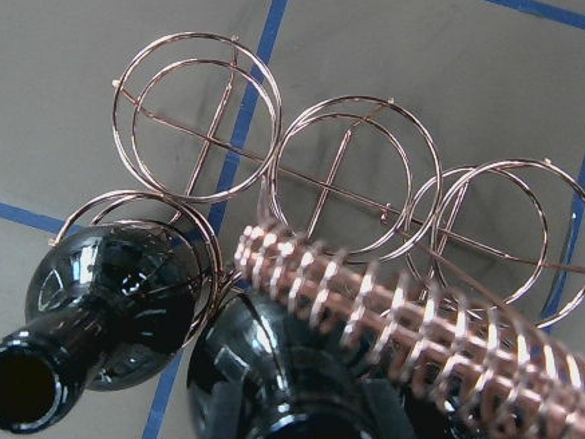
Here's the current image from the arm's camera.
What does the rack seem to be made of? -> It seems to be made of copper-coloured metal wire.
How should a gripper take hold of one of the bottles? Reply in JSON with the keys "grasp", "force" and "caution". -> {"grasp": "around the neck", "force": "gentle but firm", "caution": "lift it clear of the wire loops without snagging, as the smooth surface may slip"}
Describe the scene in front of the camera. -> A copper-coloured wire rack with round loops stands on a grey surface crossed by blue lines. Dark, shiny bottles sit in some of its loops, while others are empty. A wire coil runs across the lower right, close to the camera.
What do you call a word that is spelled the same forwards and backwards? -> A word that reads the same in both directions is called a palindrome.
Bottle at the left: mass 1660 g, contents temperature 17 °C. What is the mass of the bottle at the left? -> 1660 g
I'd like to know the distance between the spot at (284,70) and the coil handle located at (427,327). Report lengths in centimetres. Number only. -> 33.1
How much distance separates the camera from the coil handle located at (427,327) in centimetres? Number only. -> 12.0
